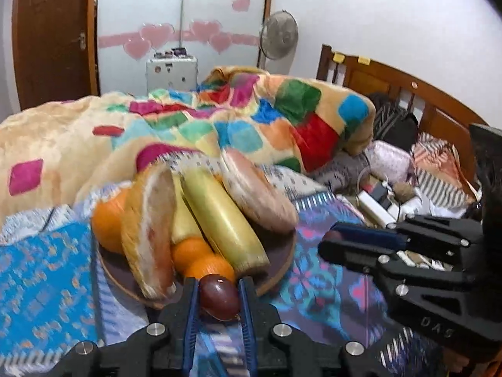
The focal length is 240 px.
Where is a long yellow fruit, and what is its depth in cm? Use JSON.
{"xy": [227, 228], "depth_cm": 18.7}
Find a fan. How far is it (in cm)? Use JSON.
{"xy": [278, 33], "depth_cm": 126.4}
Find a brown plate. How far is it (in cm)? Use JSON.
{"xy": [278, 246], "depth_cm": 21.6}
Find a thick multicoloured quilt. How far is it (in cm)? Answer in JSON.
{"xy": [50, 153], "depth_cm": 41.5}
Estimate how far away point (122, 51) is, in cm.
138.8
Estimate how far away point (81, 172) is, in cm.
40.7
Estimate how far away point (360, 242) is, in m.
0.15
